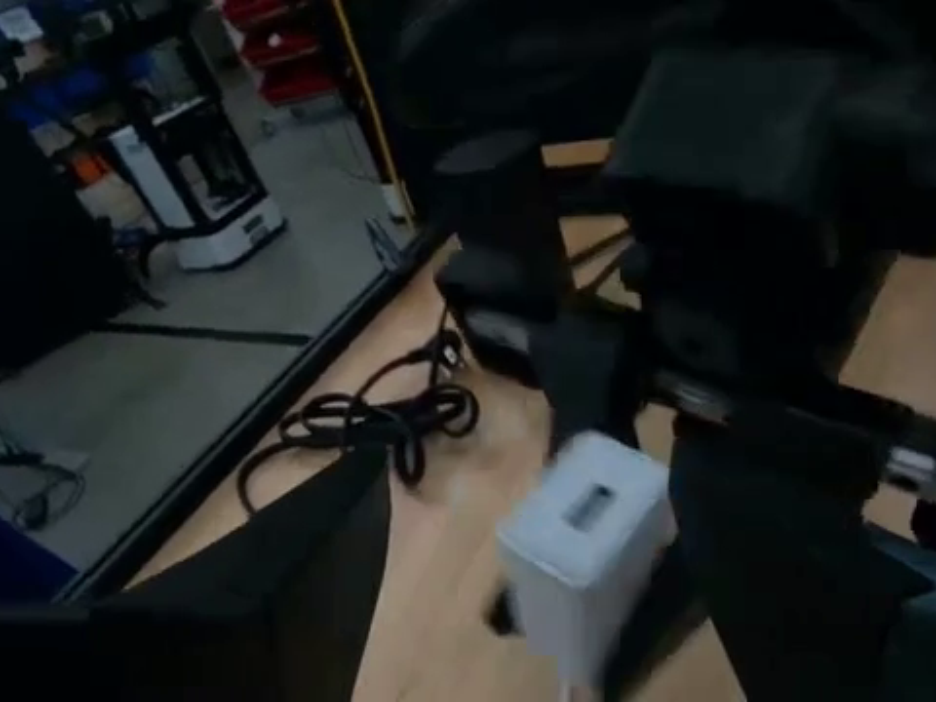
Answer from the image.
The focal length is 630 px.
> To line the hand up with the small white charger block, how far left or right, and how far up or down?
0.6 inches to the right / 0.9 inches down.
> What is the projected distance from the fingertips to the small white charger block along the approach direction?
0.6 inches.
